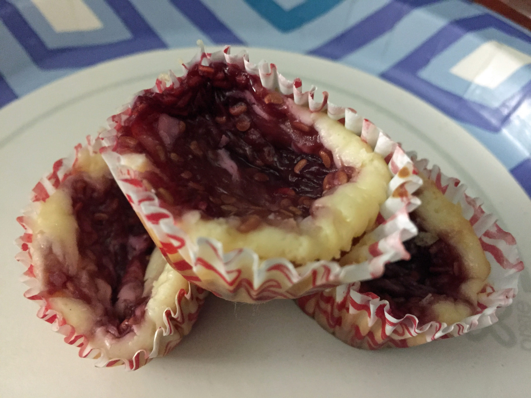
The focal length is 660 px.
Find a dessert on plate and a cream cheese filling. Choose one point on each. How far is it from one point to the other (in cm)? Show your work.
Dessert on plate: pixel (251, 177), depth ≈ 15.2 cm
Cream cheese filling: pixel (66, 250), depth ≈ 15.5 cm
Gap across the image ≈ 4.7 cm
Depth gap = 15.5 - 15.2 = 0.3 cm
Distance = √(gap across the image² + depth gap²) = √(4.7² + 0.3²) = 4.7 cm
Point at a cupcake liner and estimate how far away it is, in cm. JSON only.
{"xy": [242, 261], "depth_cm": 13.0}
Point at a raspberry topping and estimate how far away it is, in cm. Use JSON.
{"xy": [104, 256], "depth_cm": 16.4}
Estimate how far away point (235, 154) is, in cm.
15.5
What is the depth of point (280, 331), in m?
0.17
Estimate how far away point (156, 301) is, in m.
0.15
